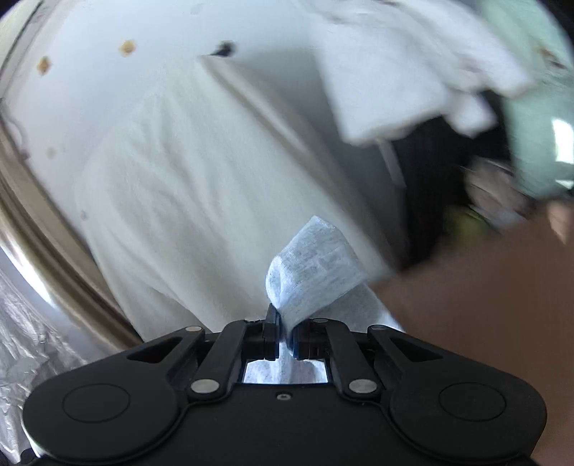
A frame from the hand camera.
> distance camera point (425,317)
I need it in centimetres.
Depth: 36.8 cm.
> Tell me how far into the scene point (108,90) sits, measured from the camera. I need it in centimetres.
That's 70.2 cm.
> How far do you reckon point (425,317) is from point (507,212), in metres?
Roughly 0.482 m in a straight line.
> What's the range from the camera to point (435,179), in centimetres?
Around 55.6 cm.
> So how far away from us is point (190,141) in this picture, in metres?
Point (190,141) sits about 0.541 m away.
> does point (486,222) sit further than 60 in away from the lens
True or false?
false
